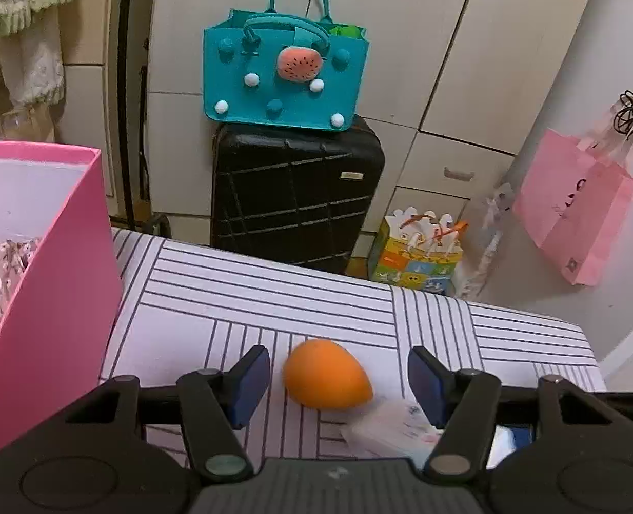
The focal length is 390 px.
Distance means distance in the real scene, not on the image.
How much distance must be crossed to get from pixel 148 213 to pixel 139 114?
30.7cm

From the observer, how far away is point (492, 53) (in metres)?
0.77

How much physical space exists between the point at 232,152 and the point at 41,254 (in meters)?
0.61

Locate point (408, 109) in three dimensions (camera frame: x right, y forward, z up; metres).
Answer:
(0.226, 0.885, 0.368)

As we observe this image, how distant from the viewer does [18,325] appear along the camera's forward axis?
9.9 cm

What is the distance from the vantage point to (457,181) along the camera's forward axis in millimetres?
1055

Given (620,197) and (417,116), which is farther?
(417,116)

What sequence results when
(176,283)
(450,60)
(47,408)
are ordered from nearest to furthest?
1. (47,408)
2. (176,283)
3. (450,60)

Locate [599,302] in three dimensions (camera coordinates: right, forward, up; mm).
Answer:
(595, 643, -94)

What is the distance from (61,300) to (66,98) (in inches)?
41.40

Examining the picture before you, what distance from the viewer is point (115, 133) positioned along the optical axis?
3.192 ft

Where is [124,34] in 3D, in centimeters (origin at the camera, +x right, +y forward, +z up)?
(-33.0, 51.2, 37.9)

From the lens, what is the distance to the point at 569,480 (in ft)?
0.15

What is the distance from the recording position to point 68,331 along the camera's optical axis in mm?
145

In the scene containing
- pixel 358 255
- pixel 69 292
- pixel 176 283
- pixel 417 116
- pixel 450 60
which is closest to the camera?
pixel 69 292

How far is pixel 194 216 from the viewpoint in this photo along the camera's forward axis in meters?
1.05

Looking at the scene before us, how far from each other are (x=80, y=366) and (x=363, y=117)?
0.87 m

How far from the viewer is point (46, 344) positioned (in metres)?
0.12

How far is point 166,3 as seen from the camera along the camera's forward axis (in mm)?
641

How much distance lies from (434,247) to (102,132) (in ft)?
3.34

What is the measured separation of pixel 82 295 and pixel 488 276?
113.5cm

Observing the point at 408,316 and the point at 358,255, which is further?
the point at 358,255

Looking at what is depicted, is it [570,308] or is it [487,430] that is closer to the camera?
[487,430]
